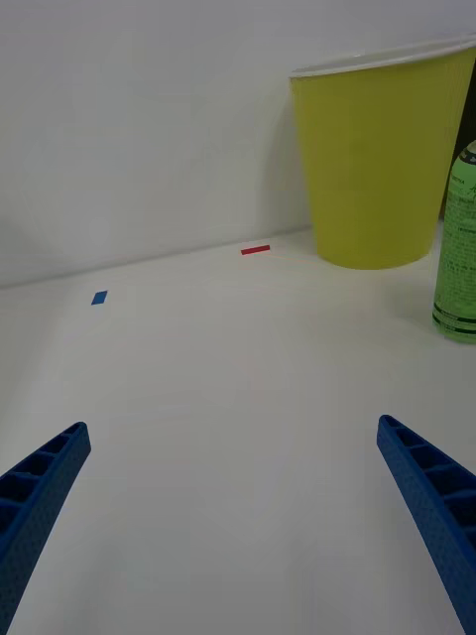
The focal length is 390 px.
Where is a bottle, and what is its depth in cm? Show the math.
Location: (458, 257)
Edges: (454, 162), (454, 339)
Size in the image = 339 - 162 = 177 px
Actual size ≈ 15.7 cm
Distance = focal length * actual size / size in the image = 390 * 15.7 / 177 = 34.6 cm
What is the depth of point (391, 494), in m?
0.24
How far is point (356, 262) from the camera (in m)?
0.50
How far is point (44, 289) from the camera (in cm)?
62.9
